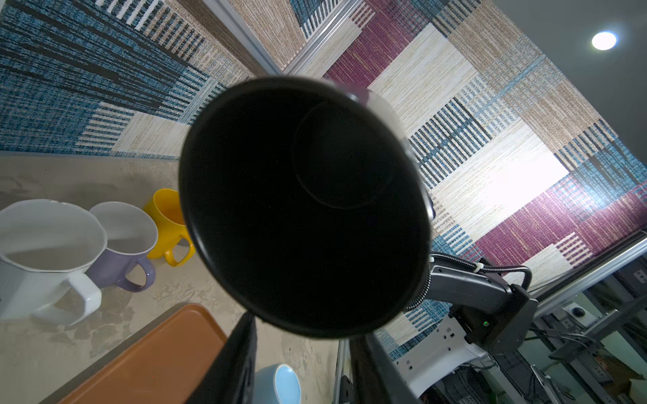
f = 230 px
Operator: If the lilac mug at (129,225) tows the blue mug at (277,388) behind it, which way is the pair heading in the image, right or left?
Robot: Left.
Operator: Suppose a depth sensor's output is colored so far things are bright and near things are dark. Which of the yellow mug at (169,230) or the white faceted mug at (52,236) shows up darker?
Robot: The white faceted mug.
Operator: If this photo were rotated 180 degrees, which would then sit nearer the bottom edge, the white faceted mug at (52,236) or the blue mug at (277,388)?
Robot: The white faceted mug.
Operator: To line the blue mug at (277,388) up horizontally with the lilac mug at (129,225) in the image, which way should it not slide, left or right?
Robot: Right.
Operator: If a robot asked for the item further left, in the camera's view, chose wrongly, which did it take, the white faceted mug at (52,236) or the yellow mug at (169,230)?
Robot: The yellow mug.
